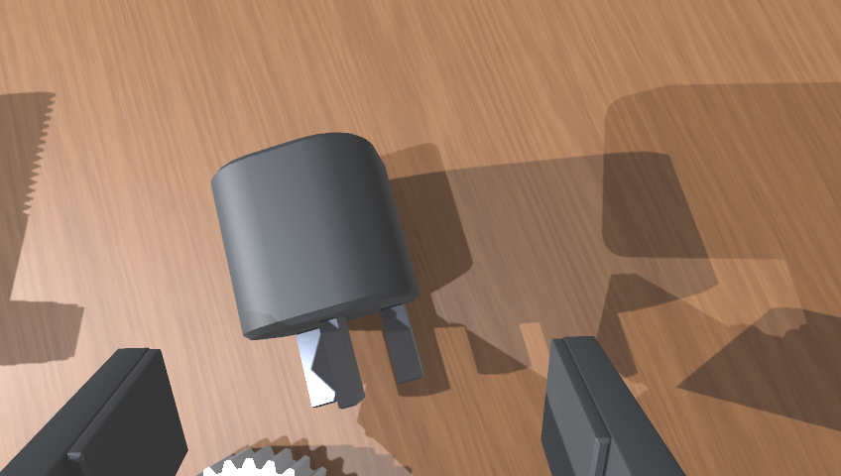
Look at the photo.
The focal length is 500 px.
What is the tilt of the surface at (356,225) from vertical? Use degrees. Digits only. 62
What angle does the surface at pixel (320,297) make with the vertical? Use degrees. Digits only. 90
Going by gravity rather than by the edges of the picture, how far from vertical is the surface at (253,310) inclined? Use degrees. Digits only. 63
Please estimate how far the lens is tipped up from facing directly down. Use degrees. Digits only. 10
